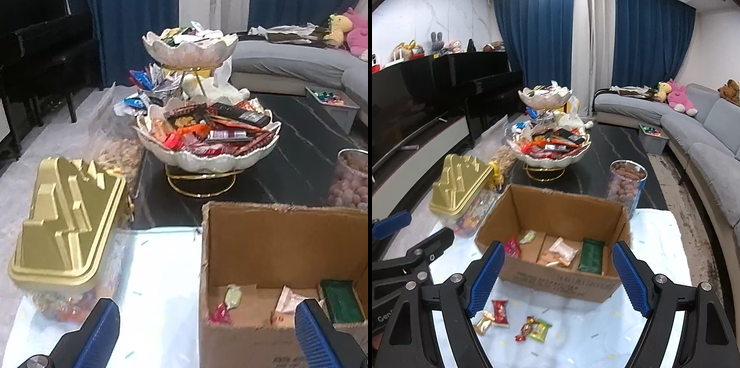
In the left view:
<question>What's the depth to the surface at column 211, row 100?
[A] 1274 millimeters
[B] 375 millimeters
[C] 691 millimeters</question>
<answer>[C] 691 millimeters</answer>
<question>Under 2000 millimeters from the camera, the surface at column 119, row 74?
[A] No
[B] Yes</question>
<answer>[A] No</answer>
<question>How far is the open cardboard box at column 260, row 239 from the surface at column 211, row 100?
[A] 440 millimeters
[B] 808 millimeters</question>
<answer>[A] 440 millimeters</answer>
